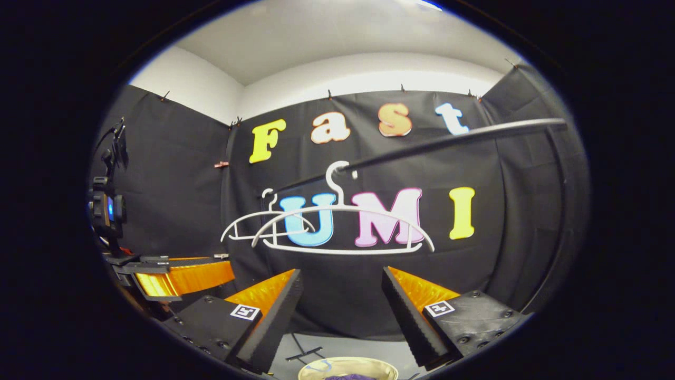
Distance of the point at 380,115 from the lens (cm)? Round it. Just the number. 85
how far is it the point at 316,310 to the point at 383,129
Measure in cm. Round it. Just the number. 123
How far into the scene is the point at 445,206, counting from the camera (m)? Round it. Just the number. 0.70
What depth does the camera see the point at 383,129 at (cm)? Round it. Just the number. 84
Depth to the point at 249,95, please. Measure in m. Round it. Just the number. 1.44
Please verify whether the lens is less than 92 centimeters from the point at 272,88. No.
